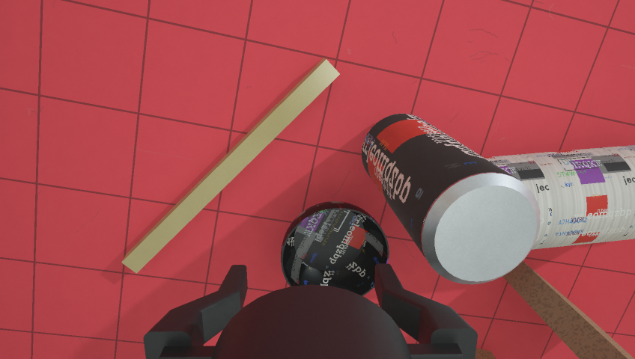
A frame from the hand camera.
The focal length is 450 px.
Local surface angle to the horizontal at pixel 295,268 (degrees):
64
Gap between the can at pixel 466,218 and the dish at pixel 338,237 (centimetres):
1.7
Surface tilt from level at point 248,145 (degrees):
0
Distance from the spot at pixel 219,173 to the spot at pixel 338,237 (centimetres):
9.8
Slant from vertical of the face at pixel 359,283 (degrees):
11
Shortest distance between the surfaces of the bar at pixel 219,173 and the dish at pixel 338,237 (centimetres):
4.8
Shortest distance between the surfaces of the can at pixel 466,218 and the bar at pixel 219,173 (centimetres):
4.2
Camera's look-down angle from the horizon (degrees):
69
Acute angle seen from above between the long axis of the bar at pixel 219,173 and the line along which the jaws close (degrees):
44
